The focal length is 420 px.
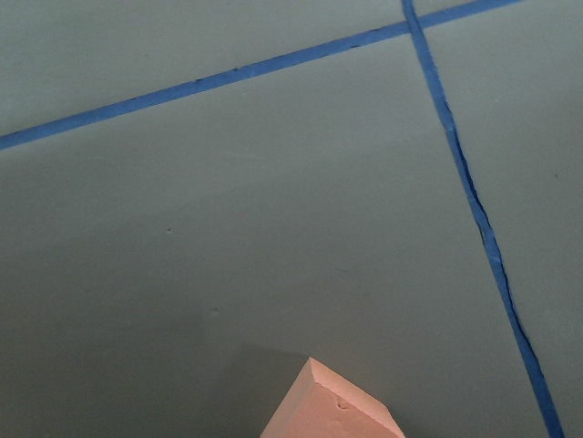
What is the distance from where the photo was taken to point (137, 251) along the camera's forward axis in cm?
29.6

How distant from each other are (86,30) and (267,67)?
0.138 m

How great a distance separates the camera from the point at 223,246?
29.5cm

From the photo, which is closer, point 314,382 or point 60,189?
point 314,382

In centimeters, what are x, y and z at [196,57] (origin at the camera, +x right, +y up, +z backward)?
(-7.0, 12.0, -31.1)

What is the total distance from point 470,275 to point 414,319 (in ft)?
0.163

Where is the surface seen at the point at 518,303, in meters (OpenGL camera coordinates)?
(0.154, -0.055, -0.287)

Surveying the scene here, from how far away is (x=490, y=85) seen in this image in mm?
305

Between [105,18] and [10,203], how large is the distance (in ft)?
0.499

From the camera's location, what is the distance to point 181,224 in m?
0.298

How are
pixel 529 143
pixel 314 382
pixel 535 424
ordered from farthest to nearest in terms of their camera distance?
pixel 529 143 → pixel 535 424 → pixel 314 382

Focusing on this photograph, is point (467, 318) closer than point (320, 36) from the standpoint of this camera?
Yes

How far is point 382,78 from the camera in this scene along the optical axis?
0.307 metres

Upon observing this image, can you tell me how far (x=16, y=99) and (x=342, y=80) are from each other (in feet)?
0.785

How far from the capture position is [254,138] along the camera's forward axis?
304 mm

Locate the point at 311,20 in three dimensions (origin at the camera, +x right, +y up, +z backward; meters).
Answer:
(0.014, 0.148, -0.313)

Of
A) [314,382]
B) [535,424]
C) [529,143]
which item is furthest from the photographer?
[529,143]

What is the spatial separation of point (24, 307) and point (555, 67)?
1.360 ft

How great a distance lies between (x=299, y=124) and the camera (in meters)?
0.304

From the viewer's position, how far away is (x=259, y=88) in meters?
0.308

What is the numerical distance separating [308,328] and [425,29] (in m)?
0.231

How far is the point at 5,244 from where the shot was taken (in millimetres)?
299
